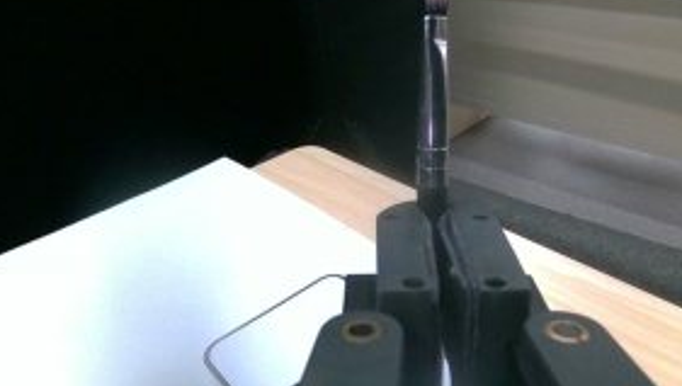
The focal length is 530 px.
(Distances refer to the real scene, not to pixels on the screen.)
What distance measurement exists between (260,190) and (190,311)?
15.0cm

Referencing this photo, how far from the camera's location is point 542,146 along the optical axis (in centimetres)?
179.5

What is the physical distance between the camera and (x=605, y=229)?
4.647ft

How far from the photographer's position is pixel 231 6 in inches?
34.04

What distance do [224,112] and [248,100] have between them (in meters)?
0.052

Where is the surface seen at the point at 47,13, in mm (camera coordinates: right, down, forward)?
(-367, -225, 703)

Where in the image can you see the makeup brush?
(433, 108)

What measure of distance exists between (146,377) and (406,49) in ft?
3.190

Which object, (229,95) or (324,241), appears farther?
(229,95)

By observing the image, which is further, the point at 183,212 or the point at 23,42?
the point at 23,42

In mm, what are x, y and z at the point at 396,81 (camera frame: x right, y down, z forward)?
(125, -244, 1162)

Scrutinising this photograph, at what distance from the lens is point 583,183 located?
1.567 m

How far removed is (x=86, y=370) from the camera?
32.1 cm

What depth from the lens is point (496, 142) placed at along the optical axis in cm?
188.1

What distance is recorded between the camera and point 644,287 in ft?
3.981

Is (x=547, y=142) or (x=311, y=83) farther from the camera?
(x=547, y=142)

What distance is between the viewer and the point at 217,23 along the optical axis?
856mm

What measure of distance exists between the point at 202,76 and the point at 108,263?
51.2 cm
